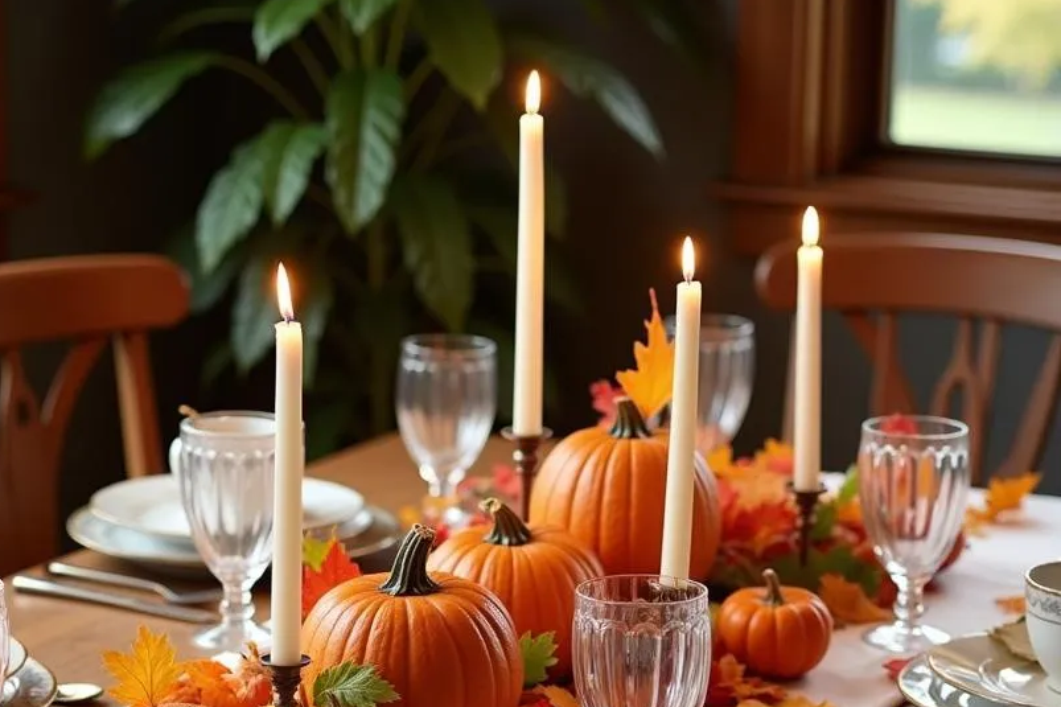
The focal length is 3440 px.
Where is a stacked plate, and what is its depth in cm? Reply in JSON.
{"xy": [171, 537], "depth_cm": 271.4}
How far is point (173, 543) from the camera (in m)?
2.715
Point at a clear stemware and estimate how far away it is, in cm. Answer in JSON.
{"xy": [641, 687], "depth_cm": 202.4}
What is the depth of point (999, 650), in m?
2.391
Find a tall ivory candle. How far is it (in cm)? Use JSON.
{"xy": [287, 477], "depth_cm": 200.5}
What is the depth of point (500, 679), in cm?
216.0
